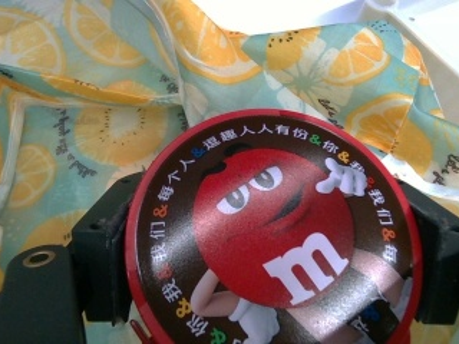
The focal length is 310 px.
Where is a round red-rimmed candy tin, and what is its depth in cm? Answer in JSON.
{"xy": [273, 240], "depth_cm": 6.9}
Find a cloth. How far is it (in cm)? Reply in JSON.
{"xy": [72, 82], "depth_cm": 12.6}
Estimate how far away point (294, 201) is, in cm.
7.2
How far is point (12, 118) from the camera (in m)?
0.146
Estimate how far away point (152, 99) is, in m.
0.132
